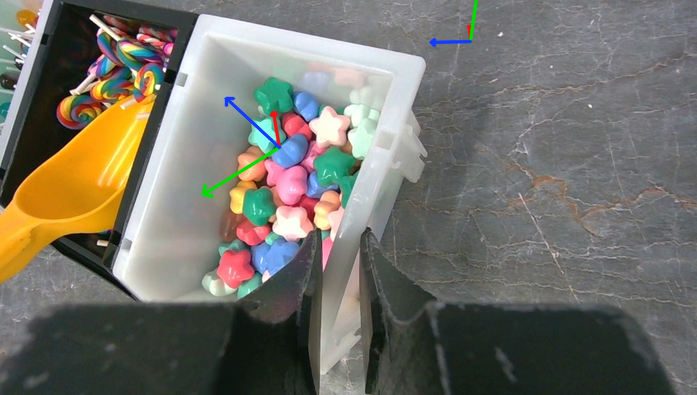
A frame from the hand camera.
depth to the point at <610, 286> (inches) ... 6.9
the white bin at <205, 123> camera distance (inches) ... 7.6
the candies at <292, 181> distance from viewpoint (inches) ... 8.2
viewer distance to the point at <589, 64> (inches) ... 7.3
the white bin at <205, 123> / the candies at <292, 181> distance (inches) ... 2.2
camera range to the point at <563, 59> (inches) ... 7.5
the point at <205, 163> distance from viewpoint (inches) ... 8.0
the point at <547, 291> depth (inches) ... 7.2
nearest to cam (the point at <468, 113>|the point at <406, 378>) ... point at <406, 378>
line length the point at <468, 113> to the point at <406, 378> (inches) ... 7.2
